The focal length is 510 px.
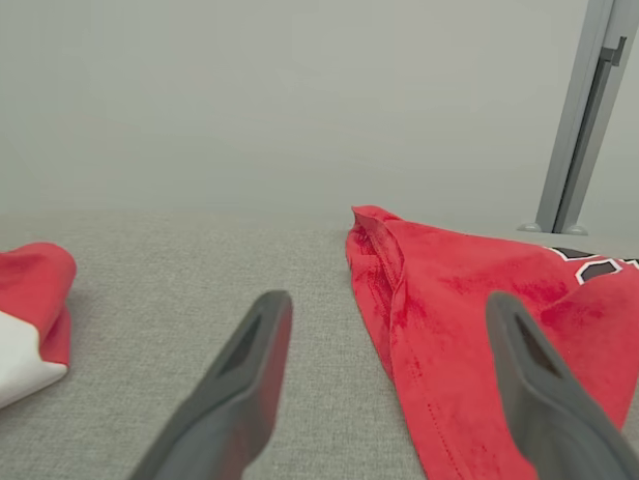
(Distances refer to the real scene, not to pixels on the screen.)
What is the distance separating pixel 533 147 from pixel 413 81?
0.19 metres

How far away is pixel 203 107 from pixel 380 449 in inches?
23.56

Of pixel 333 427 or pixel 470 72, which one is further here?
pixel 470 72

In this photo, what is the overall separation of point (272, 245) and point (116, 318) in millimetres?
124

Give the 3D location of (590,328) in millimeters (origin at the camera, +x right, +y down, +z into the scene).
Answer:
(136, 44, 236)

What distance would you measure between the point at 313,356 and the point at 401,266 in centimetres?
9.6

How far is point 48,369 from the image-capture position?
26.1cm

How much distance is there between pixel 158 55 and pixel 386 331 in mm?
556

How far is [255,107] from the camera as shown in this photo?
2.333 ft

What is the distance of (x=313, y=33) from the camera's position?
65.6 cm

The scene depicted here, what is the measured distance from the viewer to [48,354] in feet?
0.88

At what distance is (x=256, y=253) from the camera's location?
385 millimetres

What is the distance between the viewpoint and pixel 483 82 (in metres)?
0.65

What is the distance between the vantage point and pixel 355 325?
299mm

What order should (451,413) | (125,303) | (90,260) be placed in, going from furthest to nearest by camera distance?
(90,260) → (125,303) → (451,413)

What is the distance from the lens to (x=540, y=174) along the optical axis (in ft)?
2.25

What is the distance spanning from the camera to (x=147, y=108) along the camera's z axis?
737 millimetres

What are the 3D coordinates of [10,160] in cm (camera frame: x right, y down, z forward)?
(-44.0, -11.3, 80.9)

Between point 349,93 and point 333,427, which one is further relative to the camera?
point 349,93

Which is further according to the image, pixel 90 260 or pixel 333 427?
pixel 90 260

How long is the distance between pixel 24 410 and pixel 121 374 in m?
0.04

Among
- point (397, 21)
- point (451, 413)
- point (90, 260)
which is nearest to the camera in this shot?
point (451, 413)

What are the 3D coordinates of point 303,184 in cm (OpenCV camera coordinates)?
(-2.1, -7.9, 75.2)
